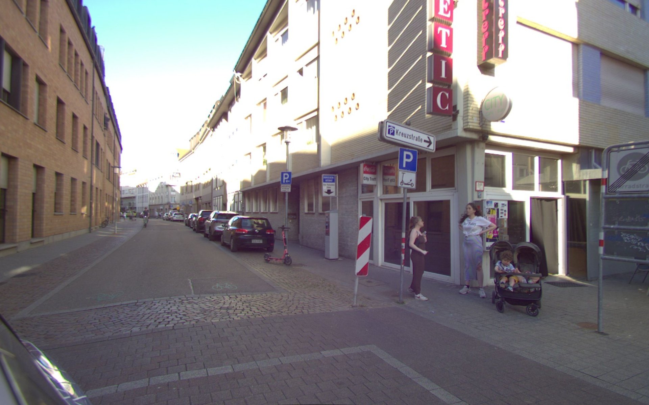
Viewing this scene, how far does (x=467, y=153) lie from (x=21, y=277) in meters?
10.8

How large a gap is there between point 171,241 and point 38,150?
6.73 meters

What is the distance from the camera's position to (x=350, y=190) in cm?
1158

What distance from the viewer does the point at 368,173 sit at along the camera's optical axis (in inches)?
392

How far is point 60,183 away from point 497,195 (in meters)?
20.9

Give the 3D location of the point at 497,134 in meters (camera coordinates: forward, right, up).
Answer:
(7.12, 3.76, 1.38)

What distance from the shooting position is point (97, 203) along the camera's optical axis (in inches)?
1141

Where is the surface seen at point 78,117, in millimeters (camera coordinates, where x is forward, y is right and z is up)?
(21111, -15075, 5080)

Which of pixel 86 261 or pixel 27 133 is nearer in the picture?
pixel 86 261

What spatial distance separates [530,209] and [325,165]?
21.1 ft

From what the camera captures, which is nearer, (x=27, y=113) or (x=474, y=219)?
(x=474, y=219)

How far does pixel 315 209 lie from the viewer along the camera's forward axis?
578 inches

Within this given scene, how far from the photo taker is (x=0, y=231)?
12461 millimetres

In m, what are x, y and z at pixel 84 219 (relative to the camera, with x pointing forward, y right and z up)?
(23.24, -16.19, -1.19)

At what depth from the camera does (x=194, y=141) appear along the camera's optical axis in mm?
63017

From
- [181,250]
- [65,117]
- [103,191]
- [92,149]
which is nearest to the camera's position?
[181,250]

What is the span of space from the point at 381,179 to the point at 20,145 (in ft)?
44.8

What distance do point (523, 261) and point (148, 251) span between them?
12.0 metres

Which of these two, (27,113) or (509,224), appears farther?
(27,113)

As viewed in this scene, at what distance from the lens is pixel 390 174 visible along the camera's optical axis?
10233mm

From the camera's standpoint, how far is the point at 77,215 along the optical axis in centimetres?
2110

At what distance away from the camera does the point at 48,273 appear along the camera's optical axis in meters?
8.49

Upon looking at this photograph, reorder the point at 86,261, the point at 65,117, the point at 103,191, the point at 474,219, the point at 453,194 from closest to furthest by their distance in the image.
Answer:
the point at 474,219 < the point at 453,194 < the point at 86,261 < the point at 65,117 < the point at 103,191
